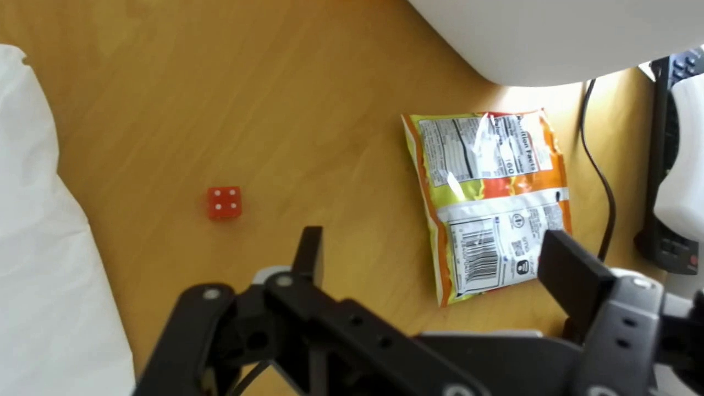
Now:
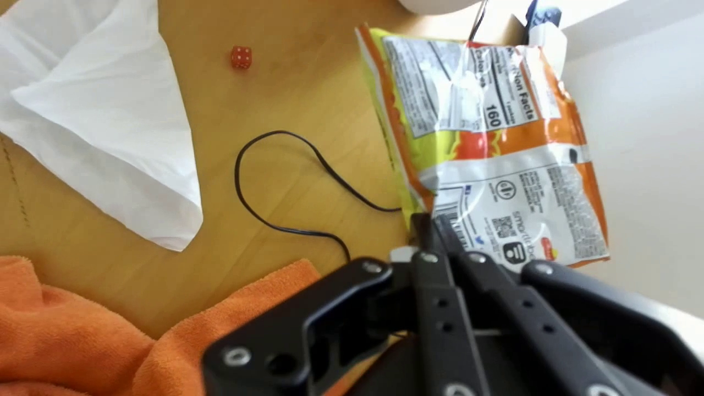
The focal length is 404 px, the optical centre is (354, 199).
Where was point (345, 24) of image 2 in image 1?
[397, 115]
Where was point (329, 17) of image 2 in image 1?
[371, 108]
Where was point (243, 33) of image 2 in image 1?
[228, 157]
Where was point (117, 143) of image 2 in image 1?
out of view
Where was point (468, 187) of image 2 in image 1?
moved
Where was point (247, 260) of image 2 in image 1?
out of view
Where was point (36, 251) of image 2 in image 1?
out of view
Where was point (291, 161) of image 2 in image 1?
hidden
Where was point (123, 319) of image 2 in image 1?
out of view
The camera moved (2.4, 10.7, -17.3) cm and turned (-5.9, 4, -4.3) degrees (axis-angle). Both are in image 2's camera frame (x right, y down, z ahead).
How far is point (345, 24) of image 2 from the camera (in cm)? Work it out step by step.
Match in image 1: (397, 115)
Lens distortion: small
Corrected for the turn = (397, 115) rotated by (5.9, -4, 4.3) degrees = (377, 74)
Shift in y = 74 - 24 = 50 px
Pixels from centre = 74 - 199 = -125 px
Depth = (focal length · move down - pixels from centre · move ahead) / shift = (404 · 10.7 - (-125) · (-17.3)) / 50 = (4322.8 - 2162.5) / 50 = 2160.3 / 50 = 43.2 cm
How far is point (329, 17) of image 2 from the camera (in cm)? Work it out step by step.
Match in image 1: (371, 108)
Lens distortion: small
Corrected for the turn = (371, 108) rotated by (5.9, -4, 4.3) degrees = (351, 64)
Shift in y = 64 - 17 = 47 px
Pixels from centre = 64 - 199 = -135 px
Depth = (focal length · move down - pixels from centre · move ahead) / shift = (404 · 10.7 - (-135) · (-17.3)) / 47 = (4322.8 - 2335.5) / 47 = 1987.3 / 47 = 42.3 cm
